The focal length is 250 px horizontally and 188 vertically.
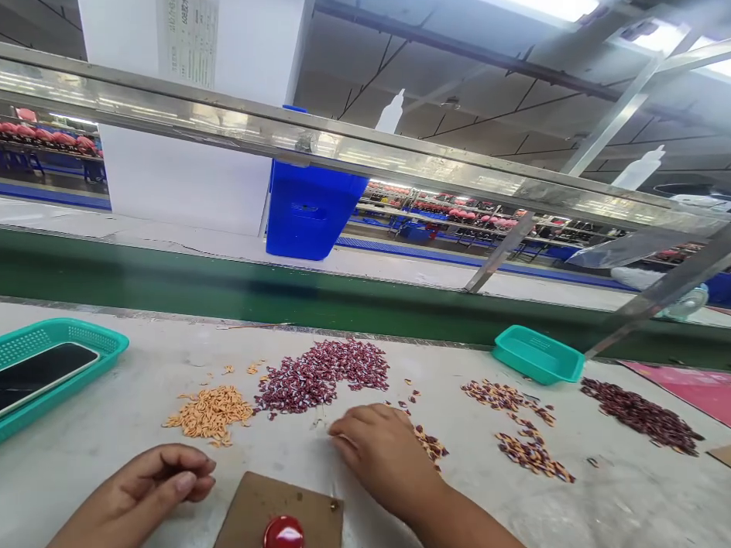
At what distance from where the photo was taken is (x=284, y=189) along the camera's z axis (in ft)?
2.689

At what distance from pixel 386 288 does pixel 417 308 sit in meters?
0.136

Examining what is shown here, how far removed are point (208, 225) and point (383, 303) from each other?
94.4 centimetres

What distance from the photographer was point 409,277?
1.175 m

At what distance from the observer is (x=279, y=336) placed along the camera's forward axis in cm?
48.9

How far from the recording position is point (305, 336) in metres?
0.519

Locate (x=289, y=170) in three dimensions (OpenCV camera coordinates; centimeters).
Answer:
(-25.4, -46.3, 79.4)

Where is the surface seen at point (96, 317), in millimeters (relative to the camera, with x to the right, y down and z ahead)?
(-512, 112, 363)

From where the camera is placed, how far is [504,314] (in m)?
1.080

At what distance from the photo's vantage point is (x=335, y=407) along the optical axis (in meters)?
0.387

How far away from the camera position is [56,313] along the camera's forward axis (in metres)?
0.333

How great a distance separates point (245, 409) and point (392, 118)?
2.088ft

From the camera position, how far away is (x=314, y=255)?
1043 millimetres

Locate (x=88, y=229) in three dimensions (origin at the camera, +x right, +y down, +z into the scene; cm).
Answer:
(-100.2, -21.9, 68.1)

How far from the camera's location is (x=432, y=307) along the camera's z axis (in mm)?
947

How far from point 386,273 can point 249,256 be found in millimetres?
582
